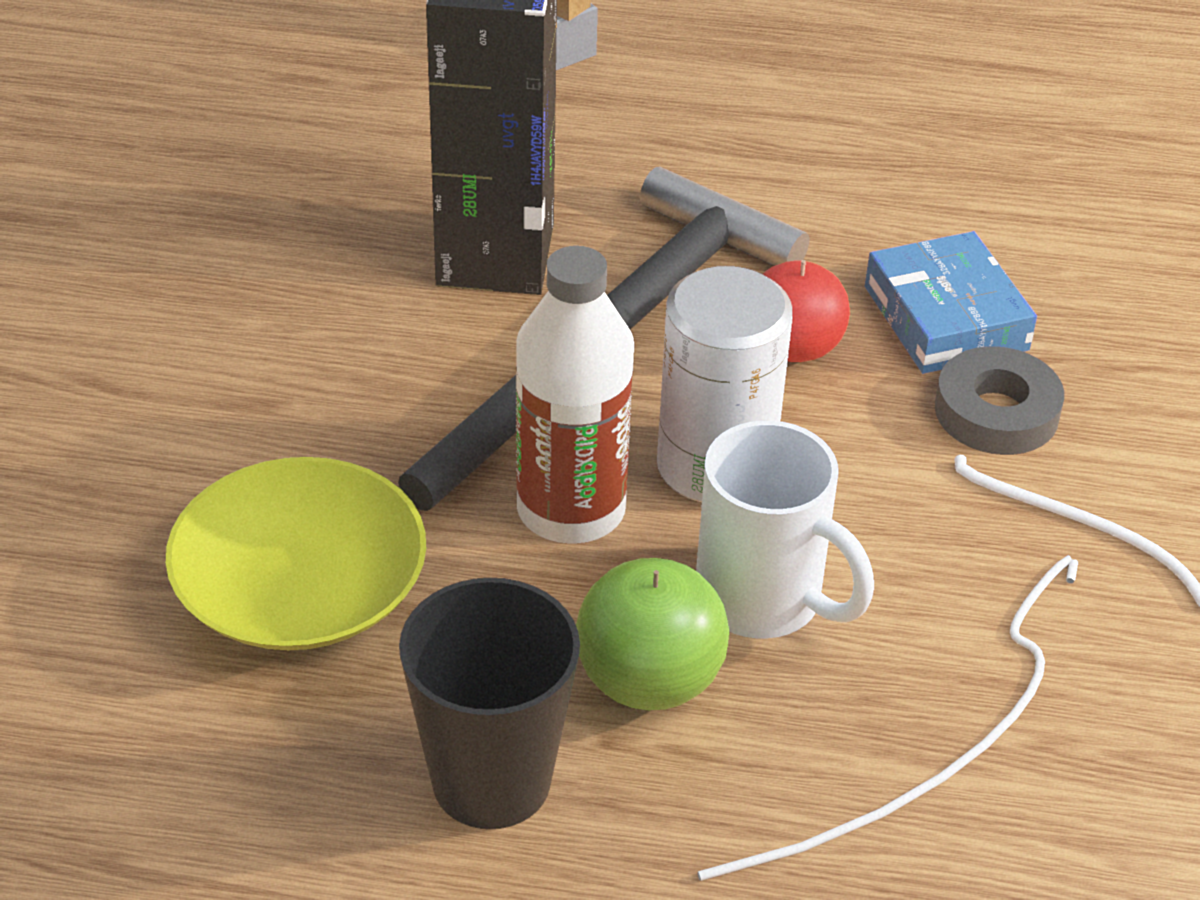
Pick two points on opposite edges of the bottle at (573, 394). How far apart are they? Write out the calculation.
True span ≈ 5.8 cm
Edges: (517, 394), (630, 394)
Apparent span = 630 - 517 = 113 px
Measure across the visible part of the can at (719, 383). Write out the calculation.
True span ≈ 6.4 cm
Edges: (662, 380), (783, 388)
Apparent span = √((783 - 662)² + (388 - 380)²) = 121 px
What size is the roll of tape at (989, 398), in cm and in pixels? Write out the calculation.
True span ≈ 7.0 cm
Edges: (938, 387), (1060, 414)
Apparent span = √((1060 - 938)² + (414 - 387)²) = 125 px
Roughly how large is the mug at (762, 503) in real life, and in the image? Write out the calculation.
True span ≈ 11.1 cm
Edges: (737, 426), (802, 626)
Apparent span = √((802 - 737)² + (626 - 426)²) = 210 px
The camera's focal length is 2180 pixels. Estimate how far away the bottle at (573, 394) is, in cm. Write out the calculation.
Distance from the camera = focal length · true span / apparent span = 2180 · 5.8 / 113 = 111.9 cm
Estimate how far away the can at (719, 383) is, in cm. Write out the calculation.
Distance from the camera = focal length · true span / apparent span = 2180 · 6.4 / 121 = 115.3 cm
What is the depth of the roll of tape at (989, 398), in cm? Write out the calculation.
Distance from the camera = focal length · true span / apparent span = 2180 · 7.0 / 125 = 122.1 cm
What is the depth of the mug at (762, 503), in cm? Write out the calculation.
Distance from the camera = focal length · true span / apparent span = 2180 · 11.1 / 210 = 115.2 cm
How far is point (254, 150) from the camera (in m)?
1.426
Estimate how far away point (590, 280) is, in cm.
107.5
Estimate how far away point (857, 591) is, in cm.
108.6
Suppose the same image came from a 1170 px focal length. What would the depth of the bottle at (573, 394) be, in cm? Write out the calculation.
Distance from the camera = focal length · true span / apparent span = 1170 · 5.8 / 113 = 60.1 cm
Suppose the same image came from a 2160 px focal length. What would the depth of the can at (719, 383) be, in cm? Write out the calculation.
Distance from the camera = focal length · true span / apparent span = 2160 · 6.4 / 121 = 114.2 cm
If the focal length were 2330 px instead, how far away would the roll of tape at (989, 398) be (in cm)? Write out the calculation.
Distance from the camera = focal length · true span / apparent span = 2330 · 7.0 / 125 = 130.5 cm
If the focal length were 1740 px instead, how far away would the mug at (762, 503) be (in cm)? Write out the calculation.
Distance from the camera = focal length · true span / apparent span = 1740 · 11.1 / 210 = 92.0 cm
